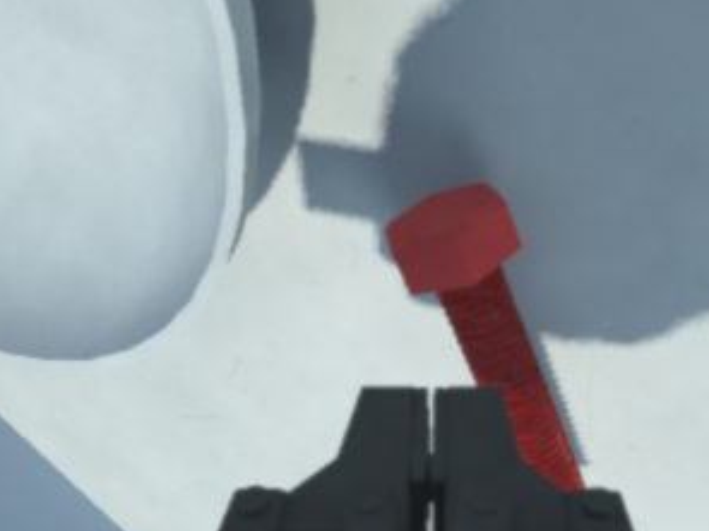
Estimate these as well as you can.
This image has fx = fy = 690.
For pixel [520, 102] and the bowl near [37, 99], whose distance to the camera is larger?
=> bowl near [37, 99]
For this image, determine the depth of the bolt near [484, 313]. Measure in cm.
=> 14.3
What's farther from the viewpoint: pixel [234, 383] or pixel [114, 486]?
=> pixel [114, 486]
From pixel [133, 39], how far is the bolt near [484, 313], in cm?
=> 9.8
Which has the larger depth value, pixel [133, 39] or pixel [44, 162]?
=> pixel [44, 162]
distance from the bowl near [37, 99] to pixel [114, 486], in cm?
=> 16.8
